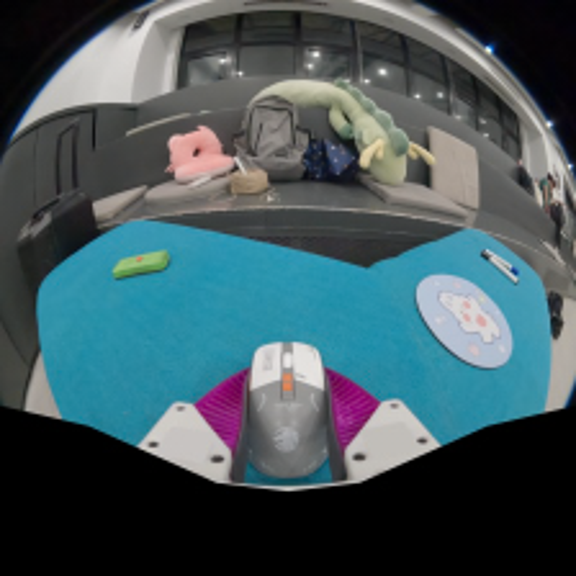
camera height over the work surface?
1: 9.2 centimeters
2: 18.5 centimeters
2

